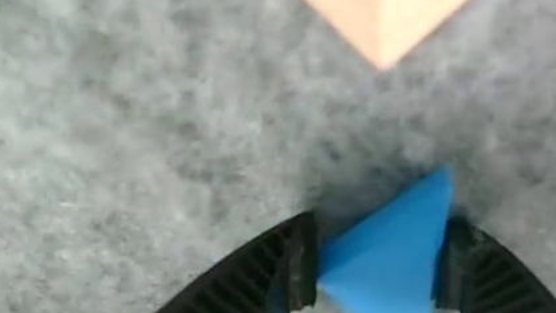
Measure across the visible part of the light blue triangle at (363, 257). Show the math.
True size ≈ 2.3 cm
Edges: (321, 251), (434, 269)
Size in pixels = √((434 − 321)² + (269 − 251)²) = 114 px
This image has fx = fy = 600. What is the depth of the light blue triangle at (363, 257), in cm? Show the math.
Distance = focal length × true size / size in pixels = 600 × 2.3 / 114 = 12.1 cm
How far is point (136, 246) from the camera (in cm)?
12.9
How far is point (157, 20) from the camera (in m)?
0.102
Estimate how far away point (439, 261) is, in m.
0.117
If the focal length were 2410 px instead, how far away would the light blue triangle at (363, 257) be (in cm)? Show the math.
Distance = focal length × true size / size in pixels = 2410 × 2.3 / 114 = 48.6 cm
